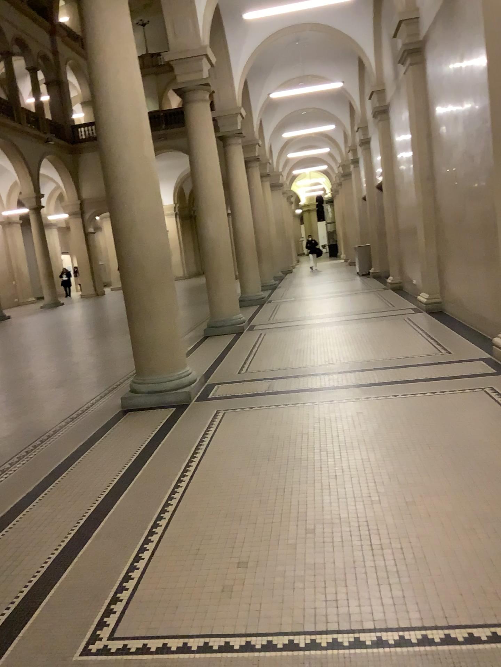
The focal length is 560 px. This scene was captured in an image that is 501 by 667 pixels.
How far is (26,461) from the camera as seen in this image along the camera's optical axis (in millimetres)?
4281

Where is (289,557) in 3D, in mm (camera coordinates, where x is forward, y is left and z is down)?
(2557, -186, 1067)

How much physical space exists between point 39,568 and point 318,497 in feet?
4.88

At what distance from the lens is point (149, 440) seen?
4379mm

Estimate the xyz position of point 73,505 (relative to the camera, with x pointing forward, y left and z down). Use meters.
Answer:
(3.39, 1.08, 1.10)

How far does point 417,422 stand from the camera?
4102 mm

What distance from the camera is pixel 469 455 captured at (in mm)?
3410

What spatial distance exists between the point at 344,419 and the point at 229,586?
2164 mm

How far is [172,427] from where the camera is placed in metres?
4.63

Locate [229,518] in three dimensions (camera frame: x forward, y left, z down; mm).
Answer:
(2996, 106, 1039)

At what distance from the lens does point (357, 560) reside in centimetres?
247

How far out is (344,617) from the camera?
2115 mm

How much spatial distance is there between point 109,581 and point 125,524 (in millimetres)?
534

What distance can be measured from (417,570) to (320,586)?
42 centimetres

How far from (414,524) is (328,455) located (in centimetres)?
102

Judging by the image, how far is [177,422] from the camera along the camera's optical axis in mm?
4746

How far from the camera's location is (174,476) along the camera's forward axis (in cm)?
363
